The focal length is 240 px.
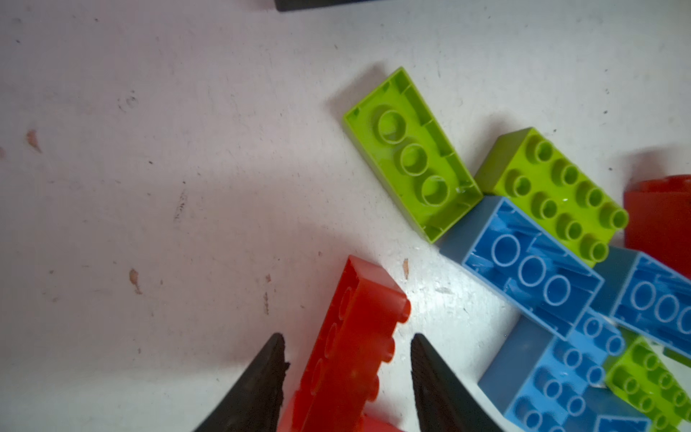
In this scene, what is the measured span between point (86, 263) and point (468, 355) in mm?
185

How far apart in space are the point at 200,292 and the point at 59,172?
0.071 meters

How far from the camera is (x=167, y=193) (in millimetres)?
104

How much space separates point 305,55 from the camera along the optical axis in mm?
106

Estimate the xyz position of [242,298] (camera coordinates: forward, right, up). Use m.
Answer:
(0.112, -0.049, -0.037)

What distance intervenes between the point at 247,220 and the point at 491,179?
4.36 inches

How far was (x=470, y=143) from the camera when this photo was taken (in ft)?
0.394

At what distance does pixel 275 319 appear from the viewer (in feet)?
0.377

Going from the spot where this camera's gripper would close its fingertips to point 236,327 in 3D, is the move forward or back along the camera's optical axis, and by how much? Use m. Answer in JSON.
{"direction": "forward", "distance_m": 0.019}

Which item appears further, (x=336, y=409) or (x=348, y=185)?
(x=348, y=185)

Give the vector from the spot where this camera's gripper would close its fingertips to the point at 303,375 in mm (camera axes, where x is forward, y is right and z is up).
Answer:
(23, -20, -23)

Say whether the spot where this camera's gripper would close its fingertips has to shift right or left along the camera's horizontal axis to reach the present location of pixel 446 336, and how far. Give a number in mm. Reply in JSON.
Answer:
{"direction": "right", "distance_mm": 53}

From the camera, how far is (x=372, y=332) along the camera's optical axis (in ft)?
0.290

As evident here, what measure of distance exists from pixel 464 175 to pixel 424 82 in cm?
4.6

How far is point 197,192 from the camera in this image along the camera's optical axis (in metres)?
0.106

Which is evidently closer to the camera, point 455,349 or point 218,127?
point 218,127

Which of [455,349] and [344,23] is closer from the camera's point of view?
[344,23]

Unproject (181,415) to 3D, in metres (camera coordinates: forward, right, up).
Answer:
(0.113, -0.077, -0.089)

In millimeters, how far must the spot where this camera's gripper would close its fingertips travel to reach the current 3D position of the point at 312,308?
29

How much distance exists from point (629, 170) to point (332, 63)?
169 mm

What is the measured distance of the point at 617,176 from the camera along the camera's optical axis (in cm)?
13.3

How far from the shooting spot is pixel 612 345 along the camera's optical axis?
4.57 inches

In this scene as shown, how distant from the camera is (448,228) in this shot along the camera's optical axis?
0.106m

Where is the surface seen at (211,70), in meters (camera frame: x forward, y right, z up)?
(0.102, -0.057, 0.056)

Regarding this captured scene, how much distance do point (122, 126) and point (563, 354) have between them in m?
0.213
